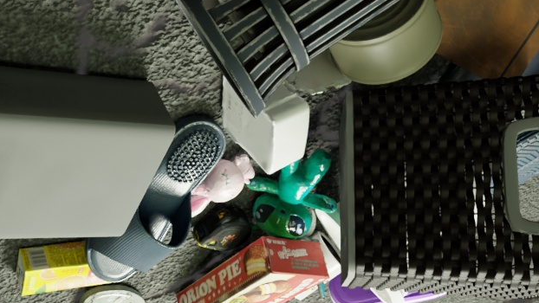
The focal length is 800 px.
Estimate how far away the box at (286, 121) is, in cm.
93.9
